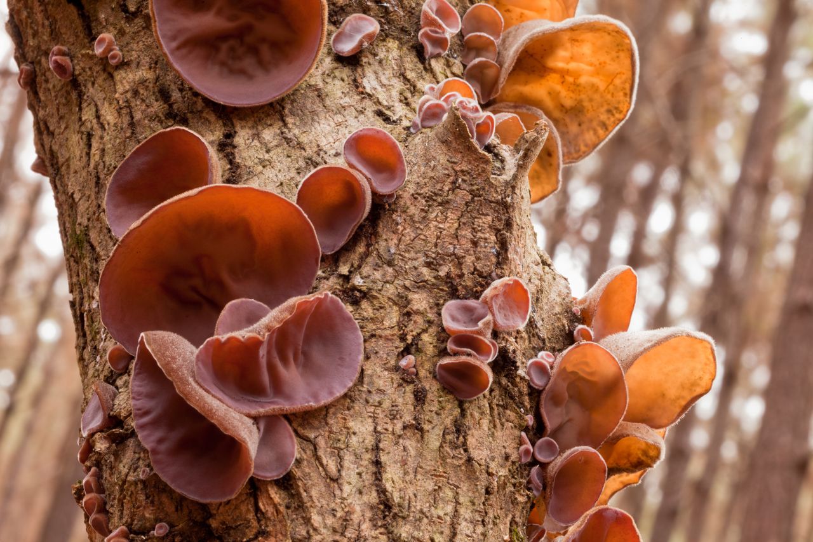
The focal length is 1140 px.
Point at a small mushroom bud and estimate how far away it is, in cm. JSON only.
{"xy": [354, 34], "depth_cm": 36.8}
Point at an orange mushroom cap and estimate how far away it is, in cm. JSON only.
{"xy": [205, 261], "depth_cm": 32.9}
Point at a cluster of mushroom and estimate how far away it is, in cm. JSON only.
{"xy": [223, 310], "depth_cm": 30.9}
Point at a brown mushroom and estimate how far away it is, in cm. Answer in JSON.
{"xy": [664, 372], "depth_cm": 37.0}
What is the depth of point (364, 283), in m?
0.33
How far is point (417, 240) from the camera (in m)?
0.34
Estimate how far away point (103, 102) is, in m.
0.36
